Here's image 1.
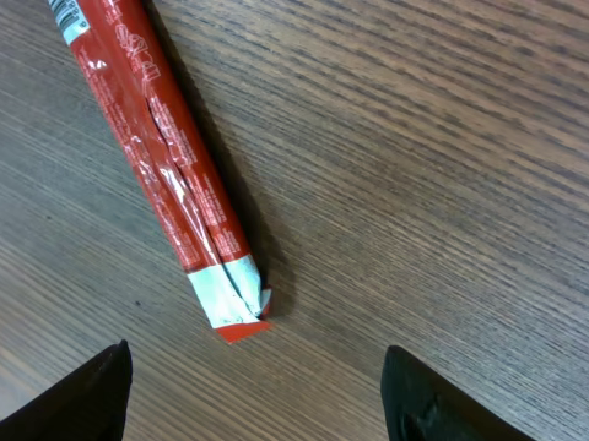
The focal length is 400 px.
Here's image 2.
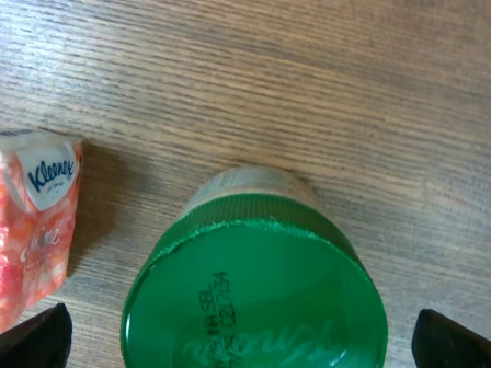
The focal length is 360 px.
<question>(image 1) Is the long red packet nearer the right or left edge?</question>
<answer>Left</answer>
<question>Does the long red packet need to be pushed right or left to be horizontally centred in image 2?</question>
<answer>Right</answer>
